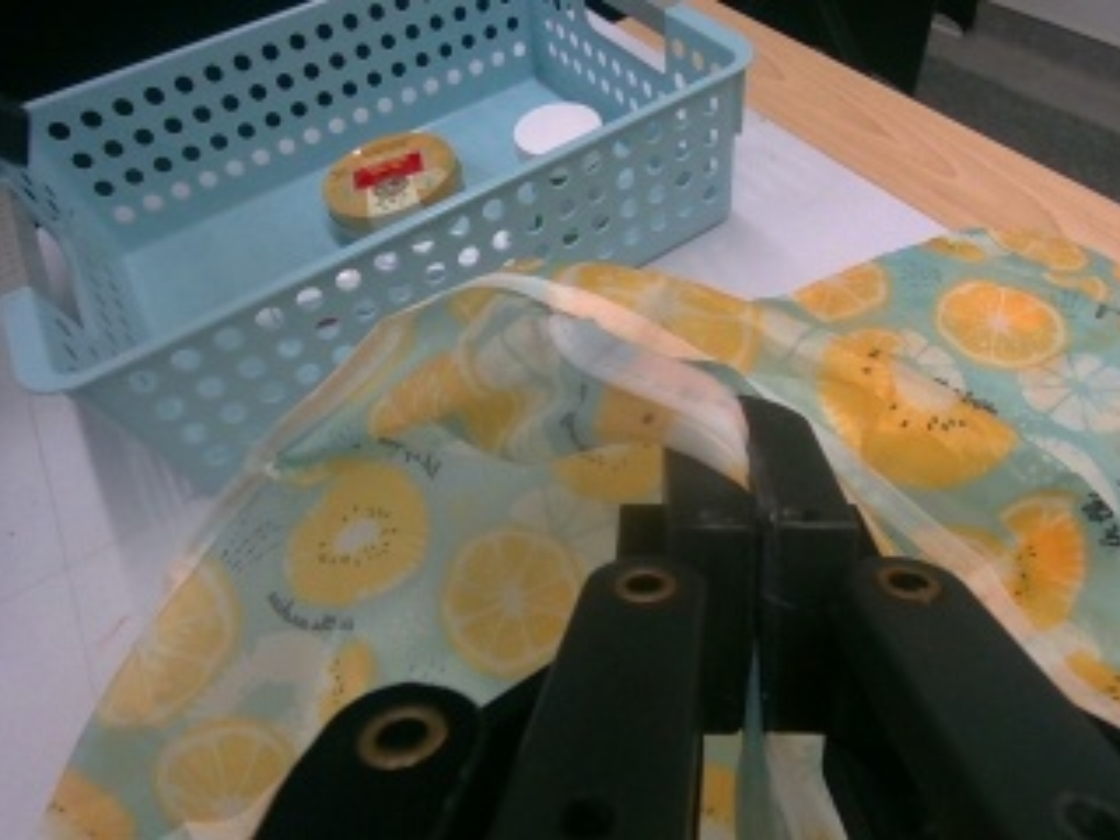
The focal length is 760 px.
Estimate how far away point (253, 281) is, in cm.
38.3
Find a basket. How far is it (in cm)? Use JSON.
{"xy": [169, 358], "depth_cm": 25.0}
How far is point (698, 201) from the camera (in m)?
0.356
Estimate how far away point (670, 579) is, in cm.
7.3
